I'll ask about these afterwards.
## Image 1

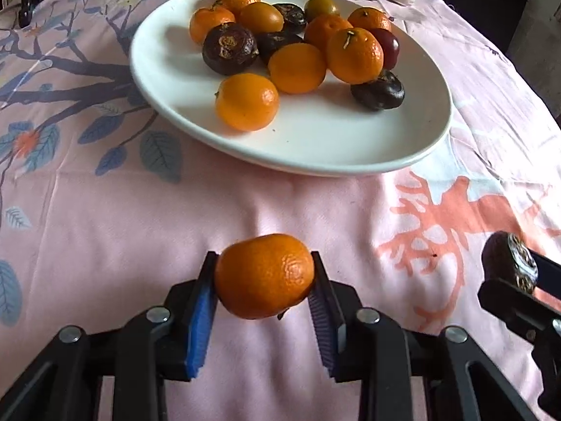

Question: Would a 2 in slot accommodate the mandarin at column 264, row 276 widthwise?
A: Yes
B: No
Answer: A

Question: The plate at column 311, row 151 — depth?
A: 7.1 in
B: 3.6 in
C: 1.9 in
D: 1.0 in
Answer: A

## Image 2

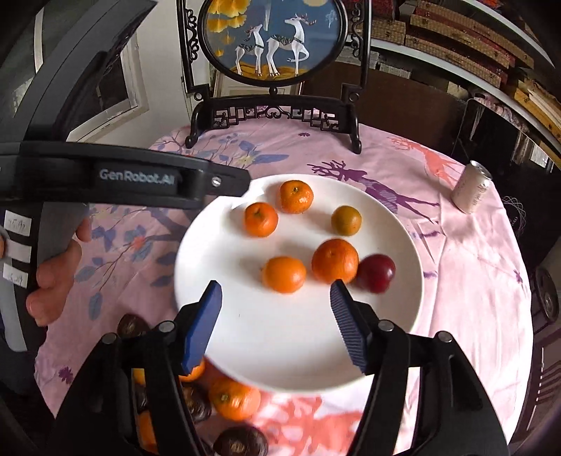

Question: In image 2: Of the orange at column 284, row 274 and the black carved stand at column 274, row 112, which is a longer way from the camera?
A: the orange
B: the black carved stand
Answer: B

